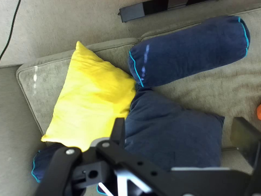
The navy bolster located at [189, 50] appears at a camera distance of six hundred sixty-one millimetres.
Measured from the camera, the yellow pillow located at [94, 101] is seven hundred forty-three millimetres away.
Looking through the camera, the square navy pillow located at [176, 130] is about six hundred sixty-nine millimetres away.
